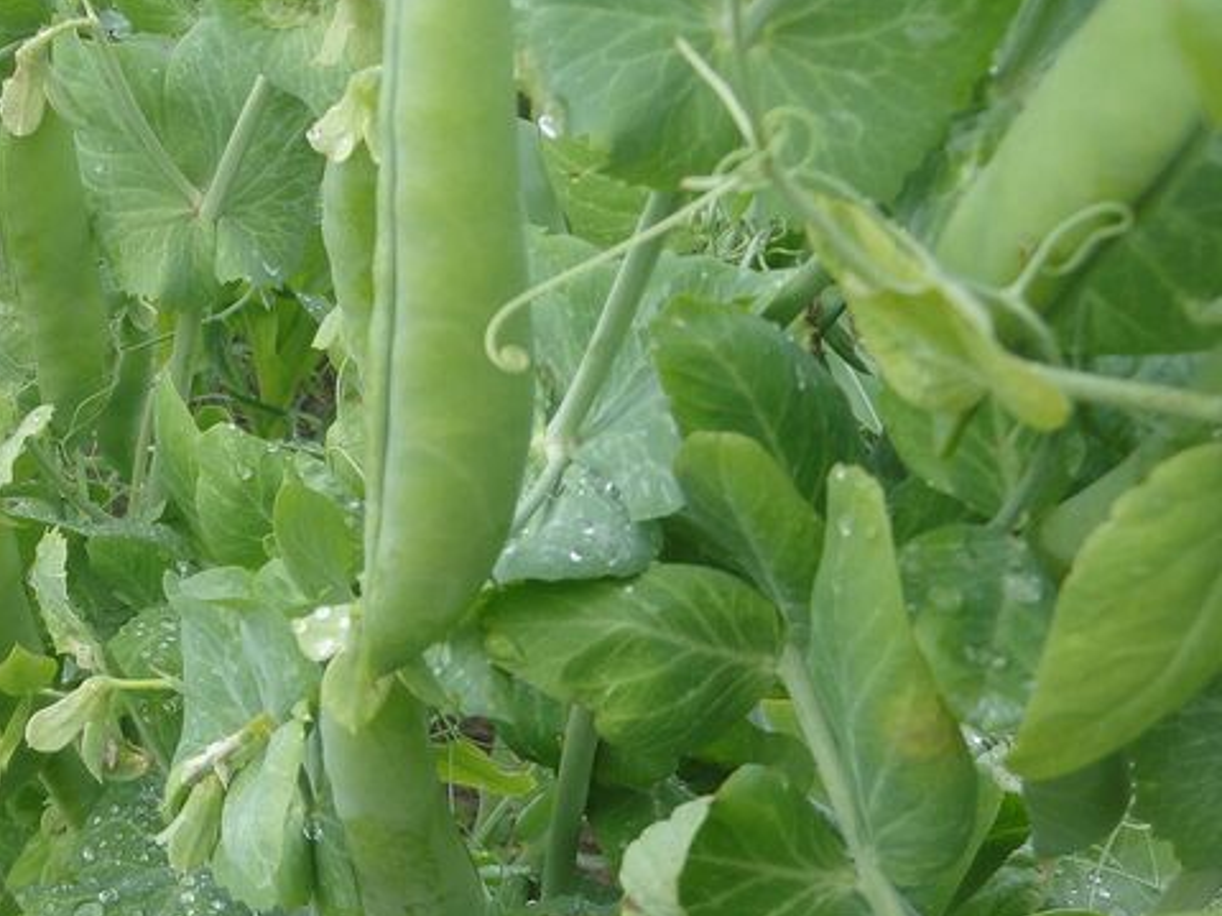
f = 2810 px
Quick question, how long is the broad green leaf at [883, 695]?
approximately 0.043 m
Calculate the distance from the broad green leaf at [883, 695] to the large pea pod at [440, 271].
approximately 0.064 m
